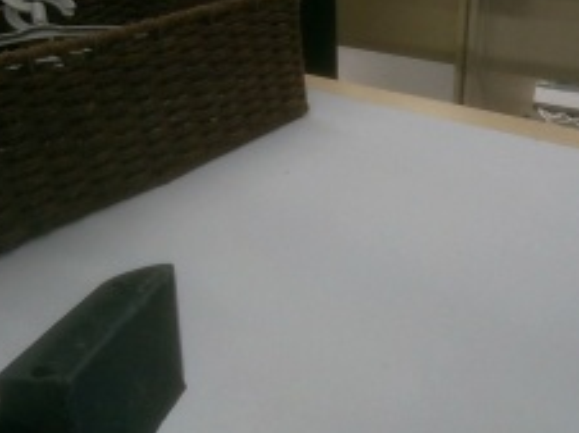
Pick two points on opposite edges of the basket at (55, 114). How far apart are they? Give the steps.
Physical size ≈ 11.6 cm
Edge pixels: (24, 47), (96, 209)
Size in pixels = √((96 - 24)² + (209 - 47)²) = 177 px
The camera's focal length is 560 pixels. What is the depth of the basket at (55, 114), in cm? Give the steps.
Distance = focal length · physical size / size in pixels = 560 · 11.6 / 177 = 36.7 cm
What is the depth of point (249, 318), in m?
0.308
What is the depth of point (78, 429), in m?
0.066
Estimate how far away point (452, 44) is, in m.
1.801
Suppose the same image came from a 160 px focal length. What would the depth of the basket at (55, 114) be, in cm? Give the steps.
Distance = focal length · physical size / size in pixels = 160 · 11.6 / 177 = 10.5 cm
